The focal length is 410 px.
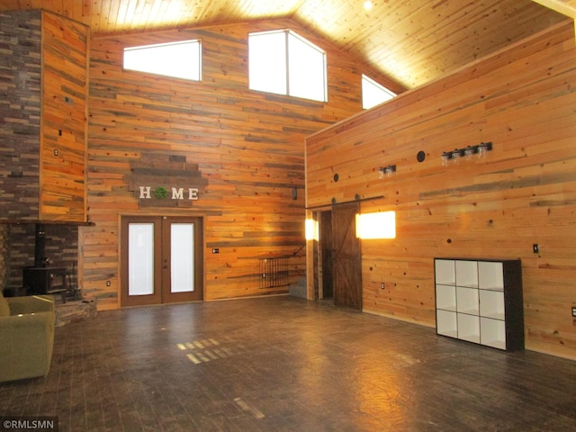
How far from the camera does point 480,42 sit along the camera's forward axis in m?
8.56

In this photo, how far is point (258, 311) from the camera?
7.88 m

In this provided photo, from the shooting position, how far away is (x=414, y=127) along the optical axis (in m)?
6.52

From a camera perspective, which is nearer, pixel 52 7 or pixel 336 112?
pixel 52 7

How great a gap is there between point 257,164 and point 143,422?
7.46 m

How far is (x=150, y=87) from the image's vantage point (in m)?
8.94

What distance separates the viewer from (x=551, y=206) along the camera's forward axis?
4660mm

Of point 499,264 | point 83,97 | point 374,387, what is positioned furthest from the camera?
point 83,97

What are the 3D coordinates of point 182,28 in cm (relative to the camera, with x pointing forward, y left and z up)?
(916, 237, 421)

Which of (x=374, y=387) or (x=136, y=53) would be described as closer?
(x=374, y=387)

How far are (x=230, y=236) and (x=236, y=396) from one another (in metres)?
6.12

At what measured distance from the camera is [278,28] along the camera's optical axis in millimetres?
10422

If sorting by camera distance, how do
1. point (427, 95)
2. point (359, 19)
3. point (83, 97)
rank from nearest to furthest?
1. point (427, 95)
2. point (83, 97)
3. point (359, 19)

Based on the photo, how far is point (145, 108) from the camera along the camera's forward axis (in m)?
8.87

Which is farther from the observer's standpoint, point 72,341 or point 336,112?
point 336,112

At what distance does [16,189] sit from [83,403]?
4.43 metres

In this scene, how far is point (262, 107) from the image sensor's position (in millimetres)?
10148

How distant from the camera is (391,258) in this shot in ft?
22.8

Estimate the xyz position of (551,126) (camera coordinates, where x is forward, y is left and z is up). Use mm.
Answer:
(4680, -3016, 1026)

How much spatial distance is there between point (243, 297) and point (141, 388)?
19.1 feet

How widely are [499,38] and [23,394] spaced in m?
9.61

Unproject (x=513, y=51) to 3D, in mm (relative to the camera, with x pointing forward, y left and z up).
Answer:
(5090, -2809, 2047)

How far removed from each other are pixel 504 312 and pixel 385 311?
2.46 metres
